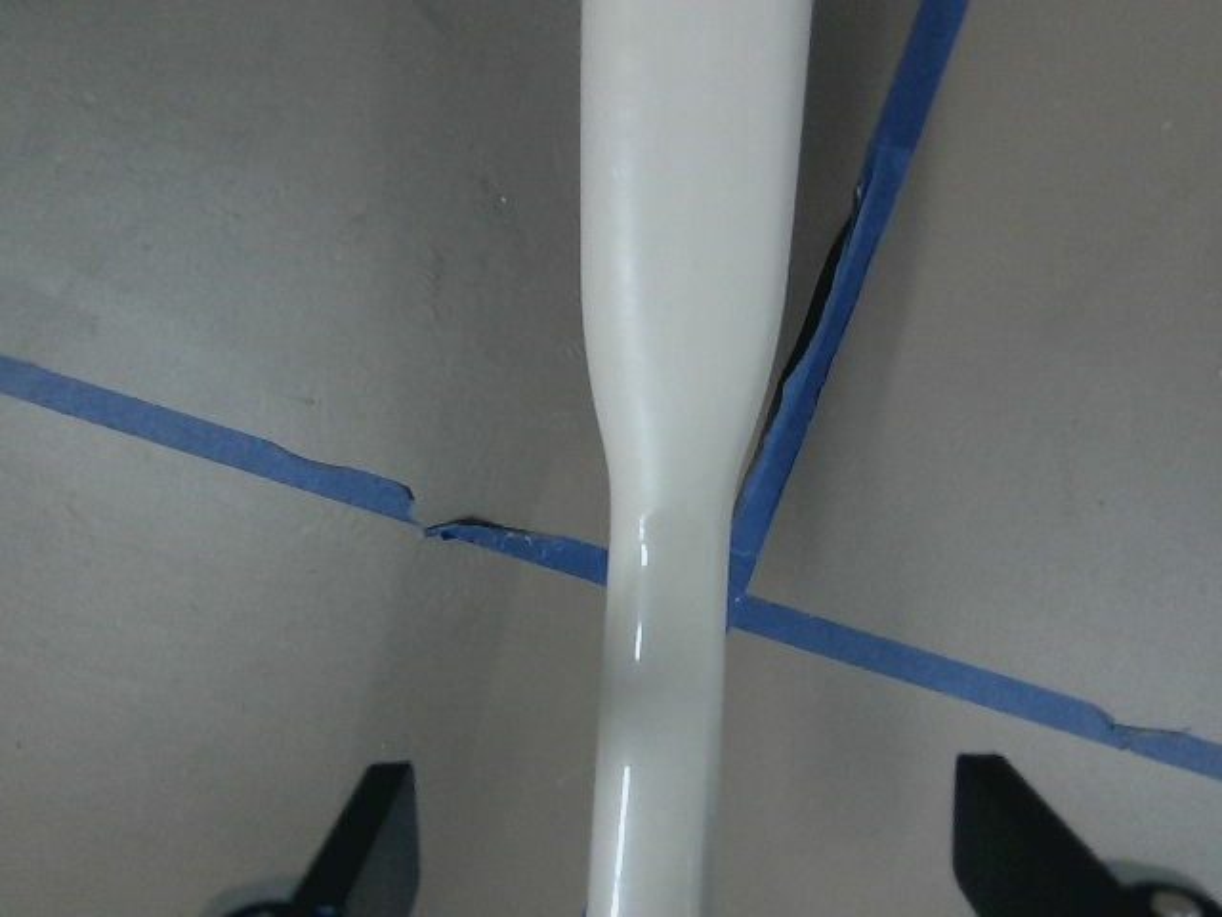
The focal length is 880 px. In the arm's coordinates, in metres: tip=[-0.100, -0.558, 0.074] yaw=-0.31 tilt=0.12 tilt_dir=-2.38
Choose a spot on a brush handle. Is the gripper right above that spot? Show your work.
Brush handle: pixel (694, 85)
Spot straight below the gripper: (682, 782)
Gap right in the picture: about 0.002 m
Gap up in the picture: about 0.122 m
Picture right, in the arm's axes = (cos(yaw), sin(yaw)) = (cos(-0.31), sin(-0.31)) = (0.952, -0.305)
Picture up, in the arm's axes = (-sin(yaw), cos(yaw)) = (0.305, 0.952)
Move = gap right * picture right + gap up * picture up = 0.002 * (0.952, -0.305) + 0.122 * (0.305, 0.952) = (0.039, 0.116) m
New position = tip + move = (-0.100, -0.558) + (0.039, 0.116) = (-0.061, -0.442) m
Distance to move = sqrt(0.039^2 + 0.116^2) = 0.122 m
Lined up (within 0.02 m)? 0.122 >= 0.02, so no
